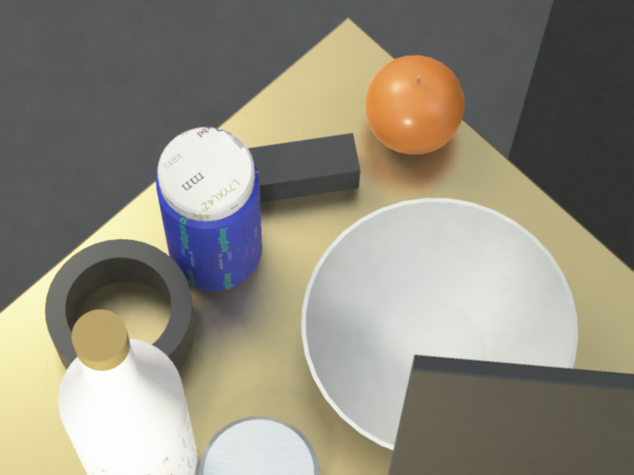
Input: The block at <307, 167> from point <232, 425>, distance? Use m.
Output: Looks like 0.209 meters.
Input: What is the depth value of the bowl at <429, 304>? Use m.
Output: 1.186 meters or so.
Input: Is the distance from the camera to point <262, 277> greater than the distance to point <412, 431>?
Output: yes
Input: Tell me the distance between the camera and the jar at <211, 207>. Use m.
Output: Looks like 1.060 meters.
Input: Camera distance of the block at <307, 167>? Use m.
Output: Roughly 1.198 meters from the viewpoint.
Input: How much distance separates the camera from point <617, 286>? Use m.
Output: 1.198 meters from the camera.
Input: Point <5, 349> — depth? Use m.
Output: Estimated at 1.173 meters.
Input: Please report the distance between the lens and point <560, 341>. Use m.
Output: That's 1.133 meters.
